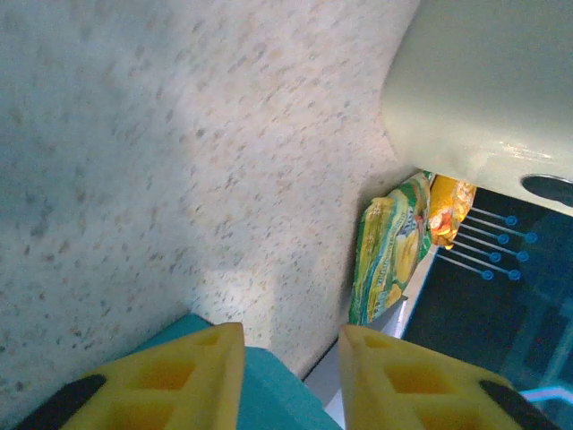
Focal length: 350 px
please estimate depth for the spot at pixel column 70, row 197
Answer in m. 0.10
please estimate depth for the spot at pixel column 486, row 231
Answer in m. 0.67
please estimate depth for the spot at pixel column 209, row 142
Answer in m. 0.14
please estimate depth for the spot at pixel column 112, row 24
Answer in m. 0.10
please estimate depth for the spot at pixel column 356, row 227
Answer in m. 0.29
